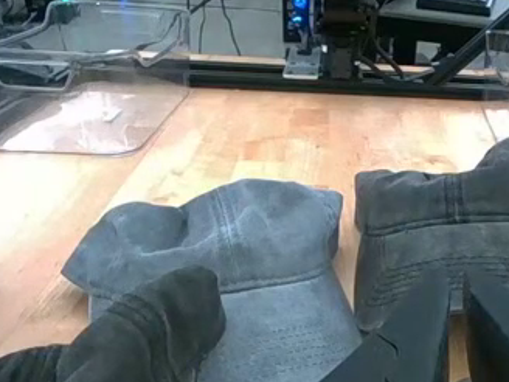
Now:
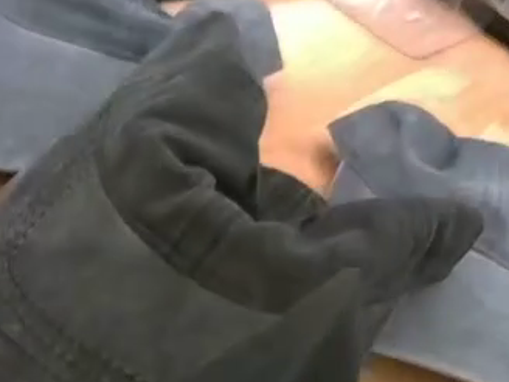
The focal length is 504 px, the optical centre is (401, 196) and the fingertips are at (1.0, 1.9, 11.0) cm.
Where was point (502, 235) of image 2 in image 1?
[255, 262]
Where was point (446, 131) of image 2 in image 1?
[163, 209]
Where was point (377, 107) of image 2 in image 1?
[99, 225]
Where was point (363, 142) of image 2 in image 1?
[98, 266]
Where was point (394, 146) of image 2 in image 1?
[124, 253]
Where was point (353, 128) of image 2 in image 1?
[82, 260]
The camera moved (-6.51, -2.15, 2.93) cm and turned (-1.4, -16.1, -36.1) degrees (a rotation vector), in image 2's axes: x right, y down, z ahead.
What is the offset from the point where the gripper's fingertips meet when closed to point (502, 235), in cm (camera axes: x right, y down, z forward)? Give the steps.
In image 1: (255, 262)
Lens distortion: small
Without the rotation = (255, 262) rotated by (1.4, 16.1, 36.1) degrees = (385, 196)
Shift in x = 385 − 502 = -117 px
Pixels from centre = 385 − 401 = -16 px
Depth = (focal length × move right − pixels from centre × move ahead) / shift = (504 × (-6.51) − (-16) × 2.93) / (-117) = (-3281.04 − (-46.88)) / (-117) = -3234.16 / (-117) = 27.6 cm
Right of the camera = (x − centre x) × depth / focal length = (502 − 401) × 27.6 / 504 = 5.5 cm
Down from the camera = (y − centre y) × depth / focal length = (235 − 196) × 27.6 / 504 = 2.1 cm
Offset = (right, down, depth) − fingertips = (5.5, 2.1, 27.6) − (1.0, 1.9, 11.0) = (4.5, 0.2, 16.6) cm
Would the fingertips close on that exact spot? no
